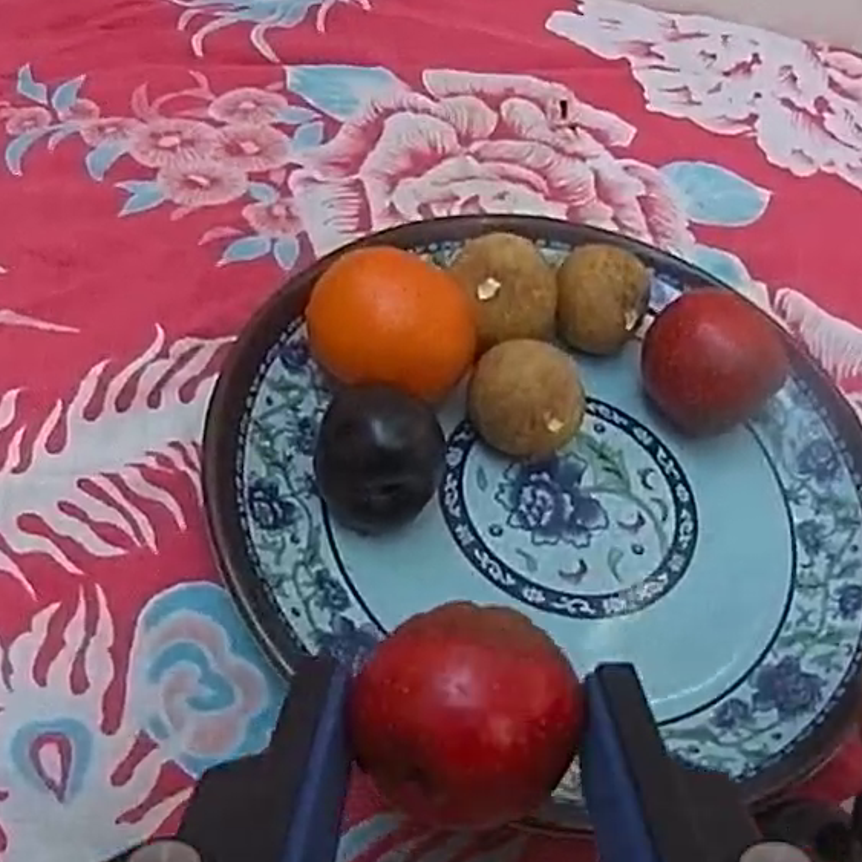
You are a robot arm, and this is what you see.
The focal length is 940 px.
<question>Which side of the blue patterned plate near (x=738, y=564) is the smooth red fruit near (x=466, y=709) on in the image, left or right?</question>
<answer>left</answer>
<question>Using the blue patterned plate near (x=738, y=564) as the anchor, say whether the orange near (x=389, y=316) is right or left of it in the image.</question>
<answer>left</answer>
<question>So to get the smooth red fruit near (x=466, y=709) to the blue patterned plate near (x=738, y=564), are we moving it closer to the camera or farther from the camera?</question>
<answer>farther</answer>
